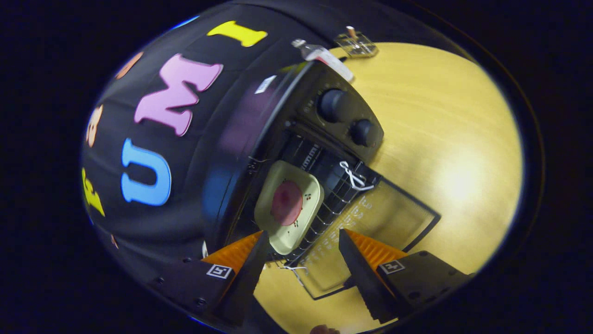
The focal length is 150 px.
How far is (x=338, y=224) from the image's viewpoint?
0.25 metres

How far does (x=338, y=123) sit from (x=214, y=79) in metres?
0.59

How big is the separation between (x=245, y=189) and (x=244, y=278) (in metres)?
0.08

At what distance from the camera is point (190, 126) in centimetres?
46.0

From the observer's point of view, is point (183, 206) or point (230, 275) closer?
point (230, 275)

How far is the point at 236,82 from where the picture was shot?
0.47 m

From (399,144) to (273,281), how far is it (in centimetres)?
48.4

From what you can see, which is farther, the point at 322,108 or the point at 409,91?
the point at 409,91

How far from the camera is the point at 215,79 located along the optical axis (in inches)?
16.36

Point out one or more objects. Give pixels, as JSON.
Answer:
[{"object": "wire rack", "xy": [333, 199]}, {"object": "wooden table", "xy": [440, 139]}]

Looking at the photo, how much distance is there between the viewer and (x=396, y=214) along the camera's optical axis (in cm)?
18.6

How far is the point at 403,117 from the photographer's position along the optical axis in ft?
0.68

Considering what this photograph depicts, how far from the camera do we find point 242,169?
0.12 m

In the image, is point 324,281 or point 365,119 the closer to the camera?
point 365,119

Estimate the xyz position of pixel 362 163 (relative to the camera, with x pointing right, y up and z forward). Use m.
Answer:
(0.089, 0.015, 0.205)

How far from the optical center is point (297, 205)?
0.22 metres

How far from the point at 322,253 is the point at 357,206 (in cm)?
12.6

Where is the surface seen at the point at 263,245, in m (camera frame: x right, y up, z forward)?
(-0.035, -0.077, 0.124)
